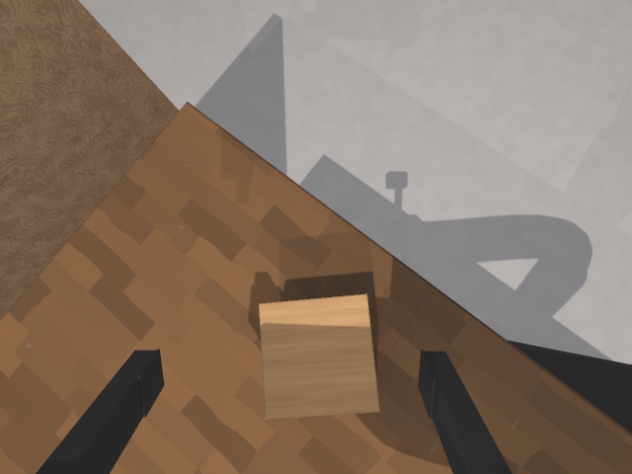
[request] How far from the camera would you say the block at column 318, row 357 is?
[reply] 7.7 inches
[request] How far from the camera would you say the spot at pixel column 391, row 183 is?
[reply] 46.1 inches
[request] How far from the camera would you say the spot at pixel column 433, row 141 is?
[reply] 46.4 inches
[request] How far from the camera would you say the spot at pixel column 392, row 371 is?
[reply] 9.6 inches
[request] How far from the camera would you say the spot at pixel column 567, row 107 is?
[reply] 45.3 inches
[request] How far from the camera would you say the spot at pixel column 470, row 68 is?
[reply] 47.5 inches
